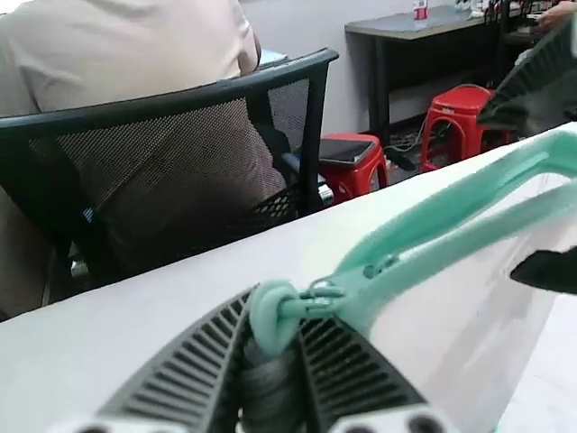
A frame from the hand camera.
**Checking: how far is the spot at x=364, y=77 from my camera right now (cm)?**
220.0 cm

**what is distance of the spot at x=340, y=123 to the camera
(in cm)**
227.9 cm

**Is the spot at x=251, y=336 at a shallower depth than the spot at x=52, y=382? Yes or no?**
yes

